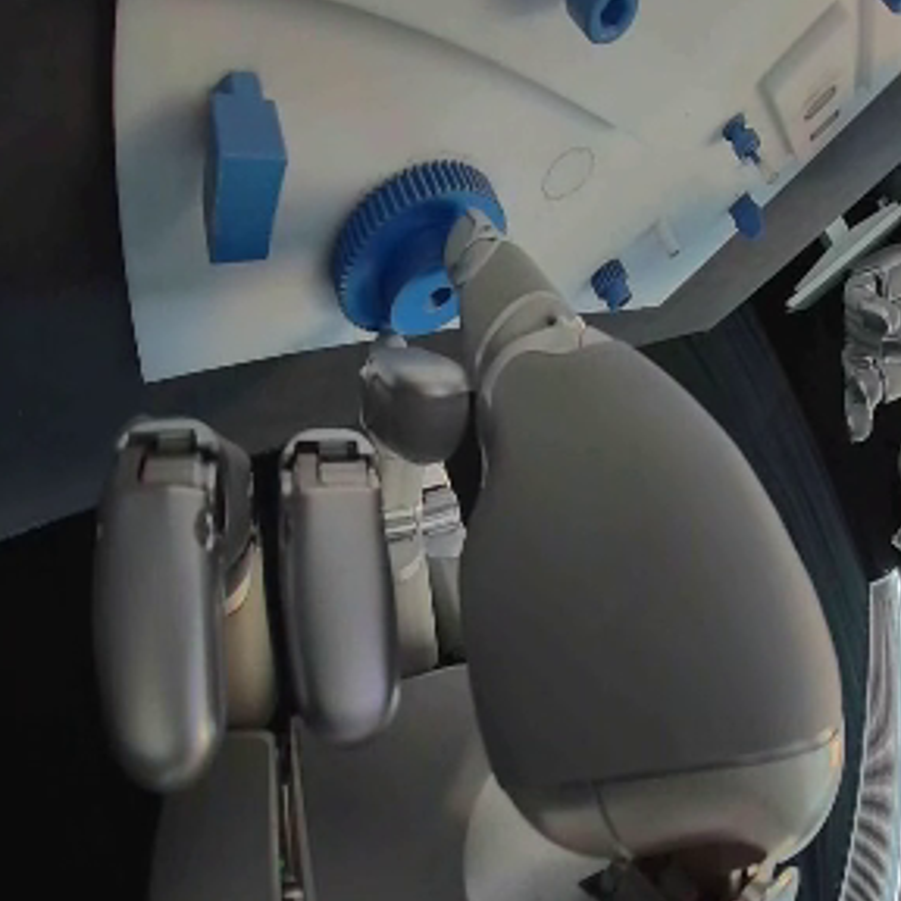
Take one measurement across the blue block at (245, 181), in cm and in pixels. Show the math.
True span: about 3.0 cm
Edge pixels: (245, 73), (245, 261)
Apparent span = 261 - 73 = 188 px
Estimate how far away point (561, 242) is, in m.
0.192
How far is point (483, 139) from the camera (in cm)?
11.4
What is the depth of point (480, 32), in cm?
7.3
